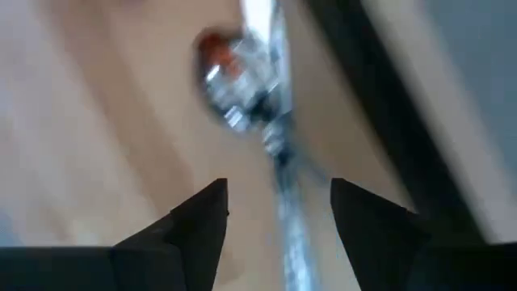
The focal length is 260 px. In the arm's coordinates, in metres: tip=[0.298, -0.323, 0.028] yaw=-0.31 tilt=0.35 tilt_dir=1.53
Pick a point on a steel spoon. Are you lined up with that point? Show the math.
Steel spoon: pixel (258, 89)
Where the gripper would land: (282, 180)
Error right in the picture ≈ -0.013 m
Error up in the picture ≈ 0.046 m
Picture right, in the arm's axes = (cos(yaw), sin(yaw)) = (cos(-0.31), sin(-0.31)) = (0.952, -0.305)
Picture up, in the arm's axes = (-sin(yaw), cos(yaw)) = (0.305, 0.952)
Move = error right * picture right + error up * picture up = -0.013 * (0.952, -0.305) + 0.046 * (0.305, 0.952) = (0.002, 0.048) m
New position = tip + move = (0.298, -0.323) + (0.002, 0.048) = (0.300, -0.275) m
Length of the move = sqrt(0.002^2 + 0.048^2) = 0.048 m
Lined up (within 0.02 m)? 0.048 >= 0.02, so no
